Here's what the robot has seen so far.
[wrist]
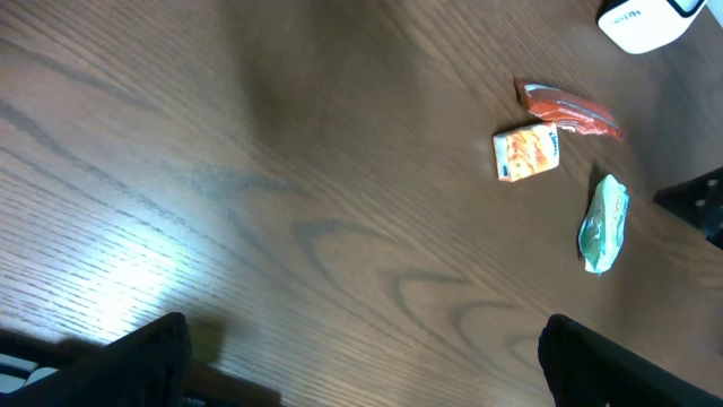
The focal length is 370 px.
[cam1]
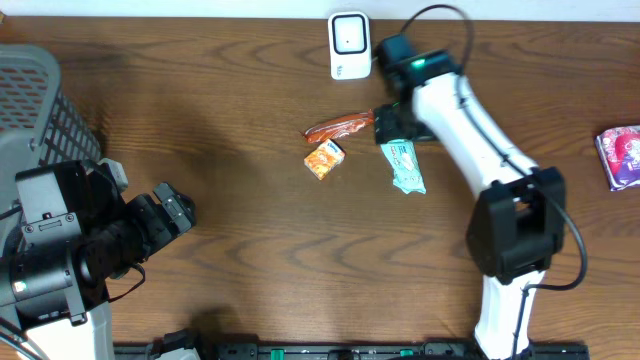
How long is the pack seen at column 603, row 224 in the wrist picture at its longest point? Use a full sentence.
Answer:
The object referred to as the pack seen at column 603, row 224 in the wrist picture is roughly 125 mm long.
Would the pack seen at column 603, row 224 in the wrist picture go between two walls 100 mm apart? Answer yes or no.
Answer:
yes
